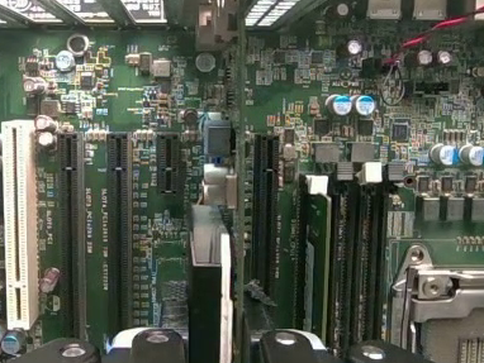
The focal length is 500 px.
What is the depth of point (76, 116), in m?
0.210
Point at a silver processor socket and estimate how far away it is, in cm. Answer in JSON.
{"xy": [474, 319], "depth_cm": 21.6}
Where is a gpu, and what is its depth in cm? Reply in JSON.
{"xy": [210, 340], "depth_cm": 12.0}
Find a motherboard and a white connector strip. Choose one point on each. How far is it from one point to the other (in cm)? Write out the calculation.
Motherboard: at (165, 86), depth ≈ 21.0 cm
White connector strip: at (18, 219), depth ≈ 20.4 cm
Offset across the image ≈ 8.2 cm
Depth offset = 21.0 - 20.4 = 0.6 cm
Straight-line distance = √(offset across the image² + depth offset²) = √(8.2² + 0.6²) = 8.2 cm
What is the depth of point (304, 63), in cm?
20.8
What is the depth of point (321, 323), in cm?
20.8
